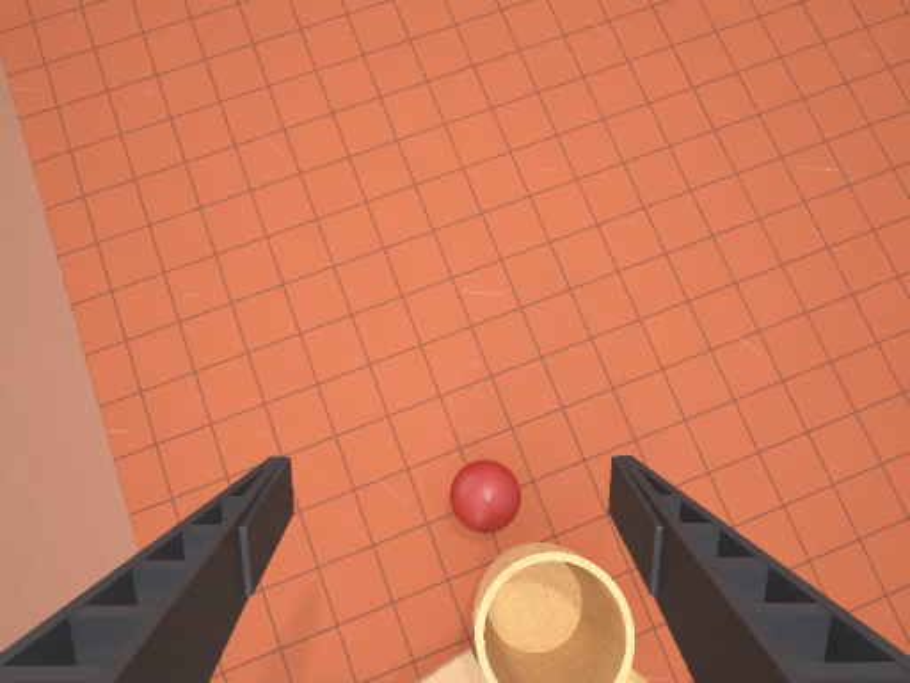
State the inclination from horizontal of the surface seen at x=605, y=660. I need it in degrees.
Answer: 88°
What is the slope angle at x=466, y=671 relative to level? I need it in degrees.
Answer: 0°
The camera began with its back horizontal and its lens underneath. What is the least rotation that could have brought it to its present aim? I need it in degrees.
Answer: 11°
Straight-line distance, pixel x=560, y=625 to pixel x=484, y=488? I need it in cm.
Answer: 9.7 cm
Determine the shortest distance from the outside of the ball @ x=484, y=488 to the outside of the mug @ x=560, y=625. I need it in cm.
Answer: 1.1 cm
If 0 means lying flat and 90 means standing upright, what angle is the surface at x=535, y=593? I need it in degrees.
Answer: 0°
